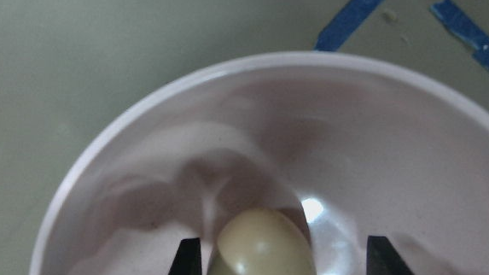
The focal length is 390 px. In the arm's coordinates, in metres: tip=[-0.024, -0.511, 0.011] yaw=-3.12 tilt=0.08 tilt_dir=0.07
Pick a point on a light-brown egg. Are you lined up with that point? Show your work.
Light-brown egg: pixel (259, 272)
Spot straight below the gripper: (282, 257)
Error right in the picture ≈ -0.008 m
Error up in the picture ≈ 0.006 m, after correcting for the viewing angle (in raw pixels, the point is below the landing spot)
Picture right, in the arm's axes = (cos(yaw), sin(yaw)) = (cos(-3.12), sin(-3.12)) = (-1.000, -0.022)
Picture up, in the arm's axes = (-sin(yaw), cos(yaw)) = (0.022, -1.000)
Move = error right * picture right + error up * picture up = -0.008 * (-1.000, -0.022) + 0.006 * (0.022, -1.000) = (0.008, -0.006) m
New position = tip + move = (-0.024, -0.511) + (0.008, -0.006) = (-0.016, -0.517) m
Distance to move = sqrt(0.008^2 + (-0.006)^2) = 0.010 m
Lined up (within 0.02 m)? 0.010 < 0.02, so yes
